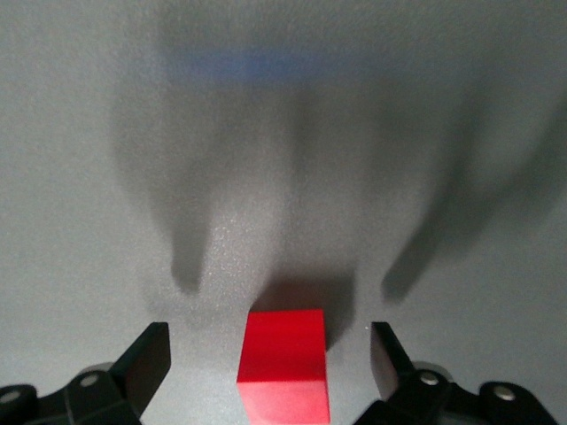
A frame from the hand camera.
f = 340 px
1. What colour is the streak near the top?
It is a blurry blue streak.
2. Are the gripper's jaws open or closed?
The jaws are open, with a gap between them.
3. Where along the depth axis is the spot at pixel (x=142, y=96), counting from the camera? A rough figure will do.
I'd say 109 mm.
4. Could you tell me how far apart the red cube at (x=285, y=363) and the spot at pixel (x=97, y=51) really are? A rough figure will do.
Somewhere around 126 mm.
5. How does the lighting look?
The light is uneven, with soft dark shadows falling across the grey surface.
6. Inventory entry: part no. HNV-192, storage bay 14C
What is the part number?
HNV-192
